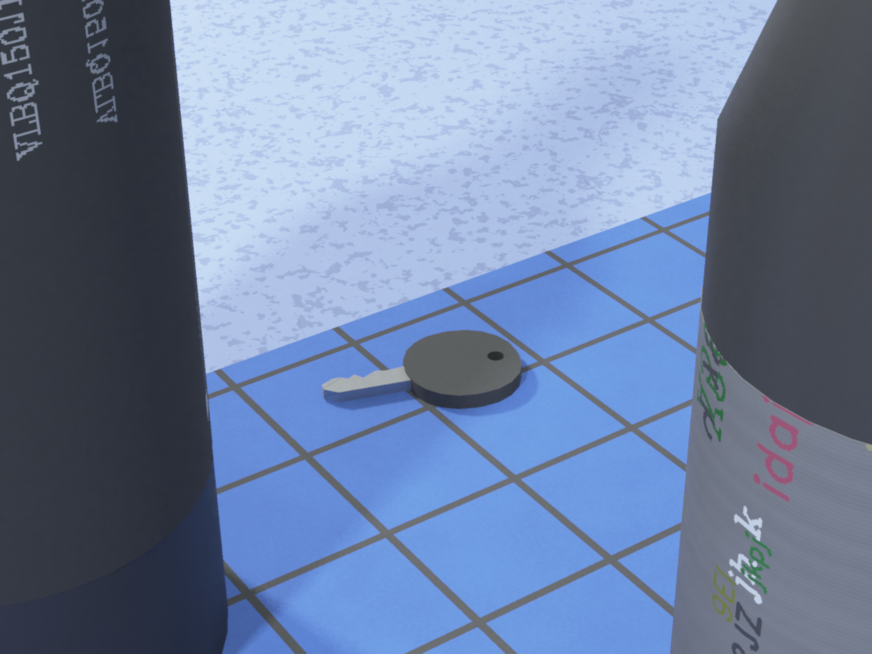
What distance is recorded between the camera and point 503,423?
38.7 cm

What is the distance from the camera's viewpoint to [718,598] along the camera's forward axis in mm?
215

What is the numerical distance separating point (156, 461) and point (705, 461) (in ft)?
0.351

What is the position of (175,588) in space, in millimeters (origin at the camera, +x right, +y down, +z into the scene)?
(-45, 45, 299)

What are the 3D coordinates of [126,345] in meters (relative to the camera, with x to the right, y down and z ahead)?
(-0.048, 0.003, 0.267)

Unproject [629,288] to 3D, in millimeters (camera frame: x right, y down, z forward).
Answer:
(49, -10, 437)

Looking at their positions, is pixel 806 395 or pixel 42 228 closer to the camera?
pixel 806 395

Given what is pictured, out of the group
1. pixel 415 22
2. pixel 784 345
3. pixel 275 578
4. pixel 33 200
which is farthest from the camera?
pixel 415 22

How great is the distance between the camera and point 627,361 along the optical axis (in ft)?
1.339

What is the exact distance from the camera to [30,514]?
269 mm

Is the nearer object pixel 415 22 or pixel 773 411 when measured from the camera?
pixel 773 411

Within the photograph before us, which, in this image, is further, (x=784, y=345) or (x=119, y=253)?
(x=119, y=253)

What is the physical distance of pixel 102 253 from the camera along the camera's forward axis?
25.6 centimetres

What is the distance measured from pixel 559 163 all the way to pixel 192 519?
0.230 metres

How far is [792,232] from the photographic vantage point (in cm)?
18.1

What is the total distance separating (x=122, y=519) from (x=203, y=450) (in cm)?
2.4

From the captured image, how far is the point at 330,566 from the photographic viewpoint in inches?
13.62

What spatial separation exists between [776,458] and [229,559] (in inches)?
6.90

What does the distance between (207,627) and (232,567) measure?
32mm

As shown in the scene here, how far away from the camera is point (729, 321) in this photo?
0.647ft

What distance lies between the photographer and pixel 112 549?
28.2cm

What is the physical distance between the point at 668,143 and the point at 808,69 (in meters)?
0.333

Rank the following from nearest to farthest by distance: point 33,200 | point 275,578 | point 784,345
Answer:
point 784,345 < point 33,200 < point 275,578
